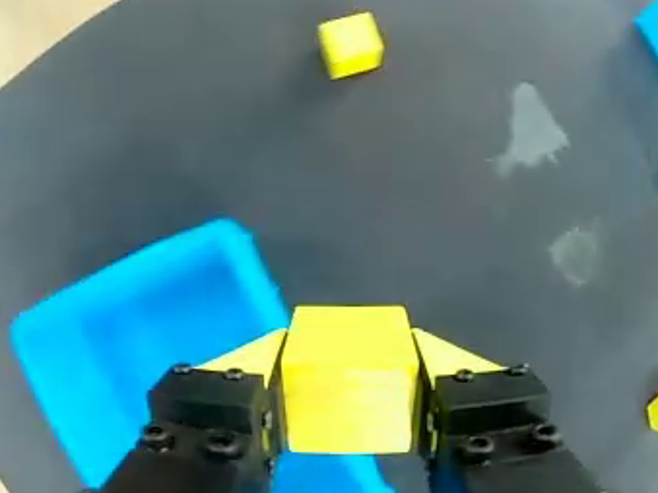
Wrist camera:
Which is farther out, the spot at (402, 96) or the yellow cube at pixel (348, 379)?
the spot at (402, 96)
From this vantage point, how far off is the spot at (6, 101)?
25.5 centimetres
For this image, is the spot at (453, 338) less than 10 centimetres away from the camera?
no
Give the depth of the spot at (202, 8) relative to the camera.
26.1 centimetres
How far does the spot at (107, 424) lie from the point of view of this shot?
24.0 centimetres
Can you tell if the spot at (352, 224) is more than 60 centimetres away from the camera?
no
